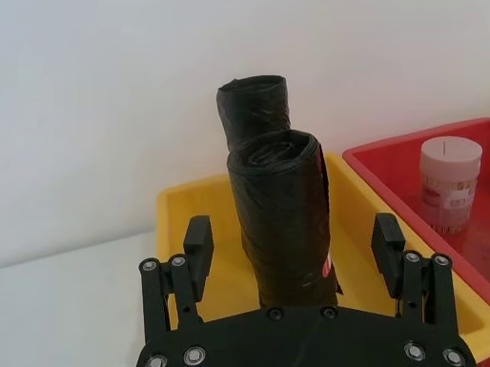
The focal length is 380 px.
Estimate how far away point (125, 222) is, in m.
0.409
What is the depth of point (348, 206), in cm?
36.4
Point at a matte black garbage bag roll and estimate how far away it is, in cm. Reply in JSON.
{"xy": [277, 170], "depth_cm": 16.2}
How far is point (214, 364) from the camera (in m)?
0.102
